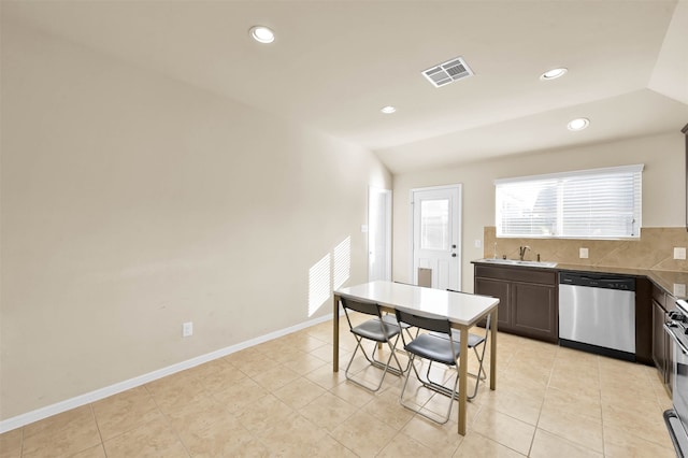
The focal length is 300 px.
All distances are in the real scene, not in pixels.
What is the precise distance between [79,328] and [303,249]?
2.39 meters

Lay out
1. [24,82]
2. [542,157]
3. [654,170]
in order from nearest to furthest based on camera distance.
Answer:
1. [24,82]
2. [654,170]
3. [542,157]

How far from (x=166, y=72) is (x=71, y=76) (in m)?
0.70

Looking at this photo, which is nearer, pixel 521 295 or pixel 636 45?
pixel 636 45

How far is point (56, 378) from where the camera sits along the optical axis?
2.26 m

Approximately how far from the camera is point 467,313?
7.07 ft

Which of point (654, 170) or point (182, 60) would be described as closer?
point (182, 60)

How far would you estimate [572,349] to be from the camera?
11.0 ft

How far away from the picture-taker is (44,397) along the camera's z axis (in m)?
2.21

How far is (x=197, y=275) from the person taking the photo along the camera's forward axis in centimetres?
303

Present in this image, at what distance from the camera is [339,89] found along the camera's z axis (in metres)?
2.99

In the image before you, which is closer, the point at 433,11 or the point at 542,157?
the point at 433,11

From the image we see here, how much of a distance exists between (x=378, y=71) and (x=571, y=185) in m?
3.10

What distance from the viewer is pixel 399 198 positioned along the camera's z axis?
5.65 metres

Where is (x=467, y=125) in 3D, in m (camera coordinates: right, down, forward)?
(1.62, -1.37, 3.90)

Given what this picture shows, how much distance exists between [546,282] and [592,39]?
2536 millimetres

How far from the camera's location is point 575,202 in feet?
12.7

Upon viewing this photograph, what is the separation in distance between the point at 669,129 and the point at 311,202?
419 centimetres

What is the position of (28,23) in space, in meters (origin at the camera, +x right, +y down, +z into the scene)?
(-2.24, -1.46, 2.10)

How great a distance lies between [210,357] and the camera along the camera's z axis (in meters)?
3.13

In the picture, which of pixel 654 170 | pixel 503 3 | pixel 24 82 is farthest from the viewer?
pixel 654 170

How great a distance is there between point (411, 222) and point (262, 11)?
165 inches

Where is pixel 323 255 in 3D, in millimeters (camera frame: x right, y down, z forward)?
(-311, 391, 4387)
